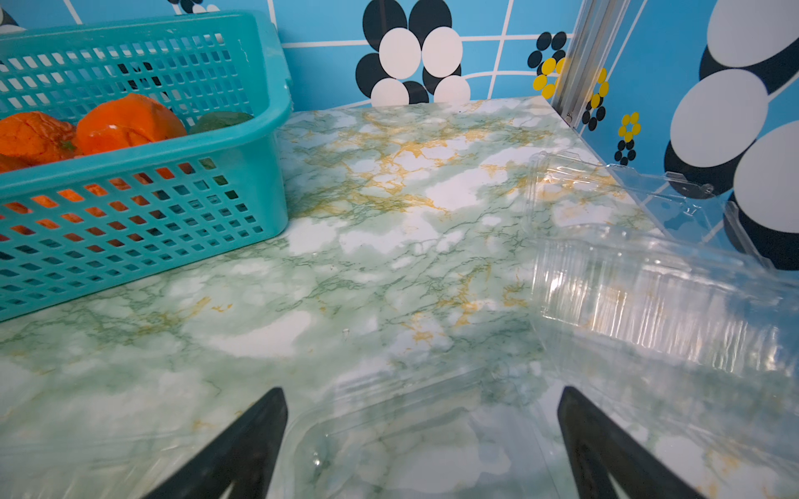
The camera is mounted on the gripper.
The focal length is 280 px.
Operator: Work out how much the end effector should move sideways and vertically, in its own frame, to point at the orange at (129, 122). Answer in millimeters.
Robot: 246 mm to the left and 69 mm up
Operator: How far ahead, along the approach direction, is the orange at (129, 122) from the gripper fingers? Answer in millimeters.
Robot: about 192 mm
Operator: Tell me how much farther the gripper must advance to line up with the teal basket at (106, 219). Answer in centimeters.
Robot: about 9.2 cm
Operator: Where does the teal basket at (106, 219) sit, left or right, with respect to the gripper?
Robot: left
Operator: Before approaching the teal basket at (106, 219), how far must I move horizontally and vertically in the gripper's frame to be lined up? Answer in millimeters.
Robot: 186 mm to the left and 25 mm up
